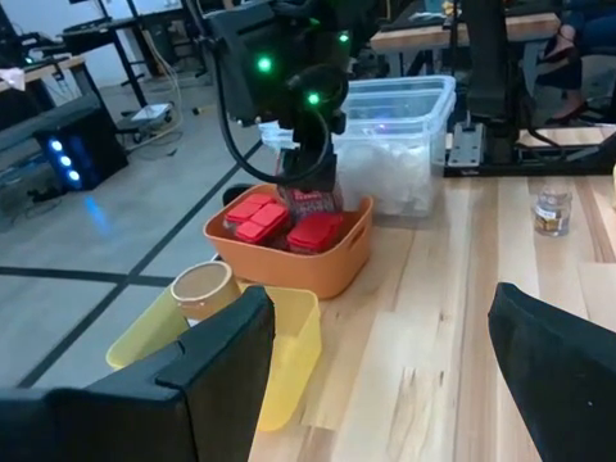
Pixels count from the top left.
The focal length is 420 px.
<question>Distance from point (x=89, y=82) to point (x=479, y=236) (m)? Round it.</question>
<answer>4.0 m.</answer>
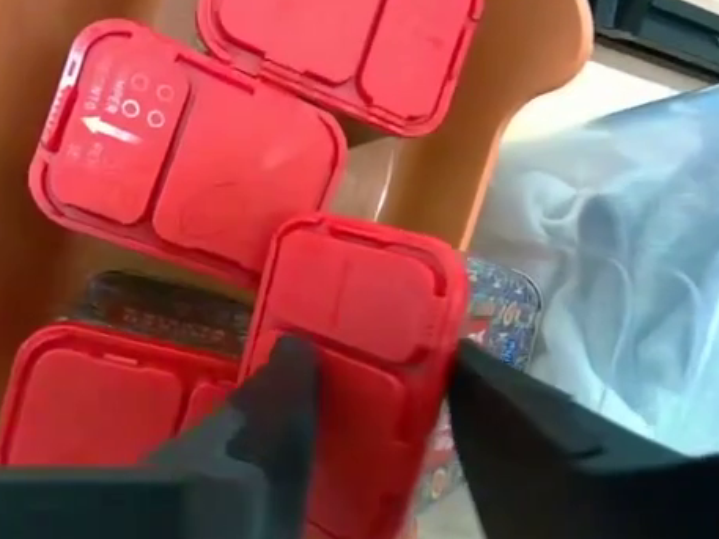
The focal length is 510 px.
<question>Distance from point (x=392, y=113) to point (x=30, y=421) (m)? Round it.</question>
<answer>0.1 m.</answer>
